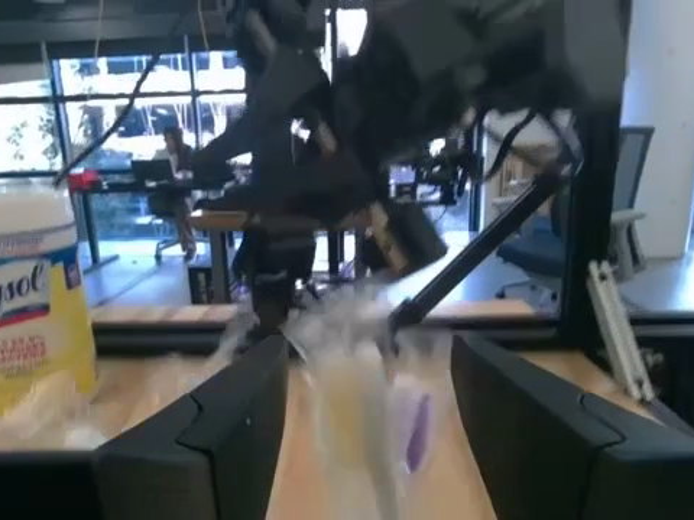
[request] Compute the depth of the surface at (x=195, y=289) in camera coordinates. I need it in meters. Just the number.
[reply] 2.45
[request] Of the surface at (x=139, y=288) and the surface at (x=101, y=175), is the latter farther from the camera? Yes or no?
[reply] yes
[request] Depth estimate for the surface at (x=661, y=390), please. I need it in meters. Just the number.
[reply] 0.56
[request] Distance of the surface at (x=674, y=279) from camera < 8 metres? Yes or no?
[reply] yes
